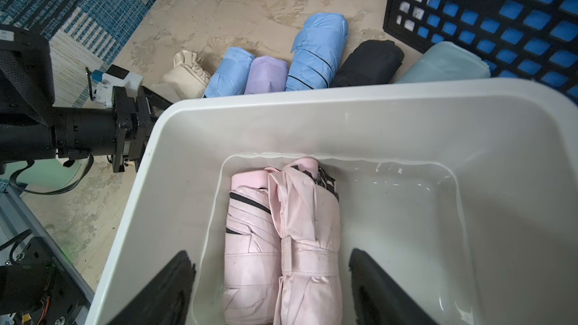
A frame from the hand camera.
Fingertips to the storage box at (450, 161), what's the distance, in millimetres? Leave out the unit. 208
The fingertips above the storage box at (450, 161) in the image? no
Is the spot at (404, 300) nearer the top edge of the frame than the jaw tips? no
